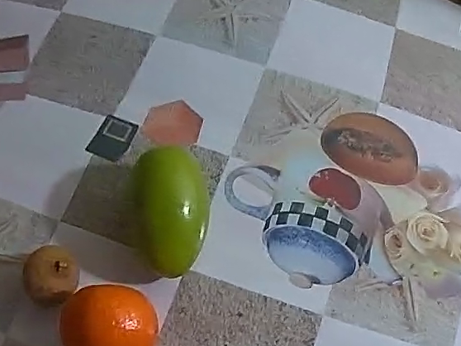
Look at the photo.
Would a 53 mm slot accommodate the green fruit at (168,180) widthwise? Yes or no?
Yes
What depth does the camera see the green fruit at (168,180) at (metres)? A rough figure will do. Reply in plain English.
The camera is separated from the green fruit at (168,180) by 0.21 m.
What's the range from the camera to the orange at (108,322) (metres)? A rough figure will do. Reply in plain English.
The depth of the orange at (108,322) is 0.18 m.
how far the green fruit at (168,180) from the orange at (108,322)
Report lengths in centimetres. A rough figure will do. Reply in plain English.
distance from the green fruit at (168,180) to the orange at (108,322) is roughly 6 cm
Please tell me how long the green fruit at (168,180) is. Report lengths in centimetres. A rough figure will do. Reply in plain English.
From one end to the other, the green fruit at (168,180) is roughly 5 cm.
